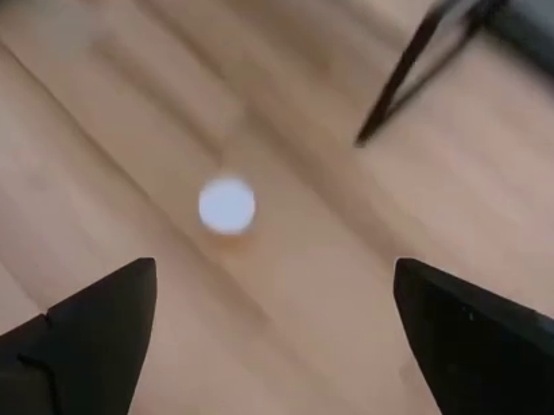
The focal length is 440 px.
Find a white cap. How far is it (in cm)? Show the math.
Location: (225, 202)
Opposite edges: (200, 206), (255, 206)
Size in the image = 255 - 200 = 55 px
Actual size ≈ 4.3 cm
Depth = focal length × actual size / size in the image = 440 × 4.3 / 55 = 34.4 cm
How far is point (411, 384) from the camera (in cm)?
37.0
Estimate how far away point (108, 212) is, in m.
0.41
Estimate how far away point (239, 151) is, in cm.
43.4
